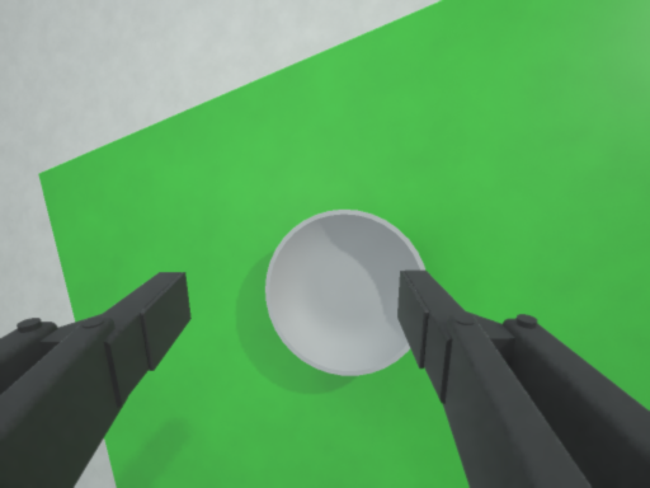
Of the surface at <69, 211> and the bowl seen at <340, 291>, the lower depth value goes to the bowl seen at <340, 291>.
Of the surface at <202, 170> and the surface at <301, 233>, the lower depth value goes to the surface at <301, 233>.
In the real scene, the bowl seen at <340, 291> and the surface at <301, 233> are separated by 0.05 meters, point to point.
